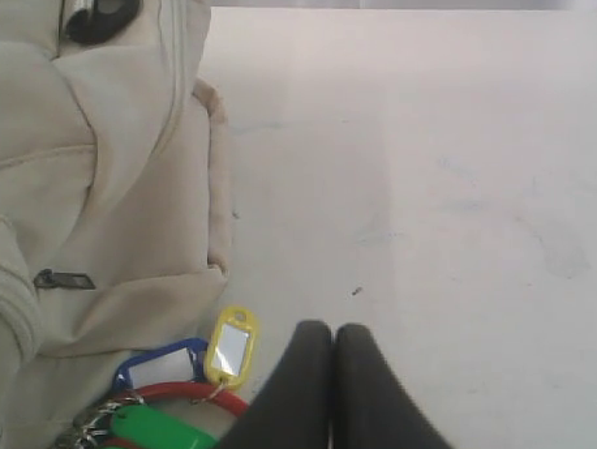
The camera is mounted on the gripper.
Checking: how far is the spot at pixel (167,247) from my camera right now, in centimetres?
32.5 centimetres.
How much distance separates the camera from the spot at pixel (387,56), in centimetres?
60.1 centimetres.
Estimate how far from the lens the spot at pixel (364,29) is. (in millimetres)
653 millimetres.
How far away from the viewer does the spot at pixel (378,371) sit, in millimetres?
97 millimetres.
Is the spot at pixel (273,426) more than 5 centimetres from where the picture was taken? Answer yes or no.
Yes.
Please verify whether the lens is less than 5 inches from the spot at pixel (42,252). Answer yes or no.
No.
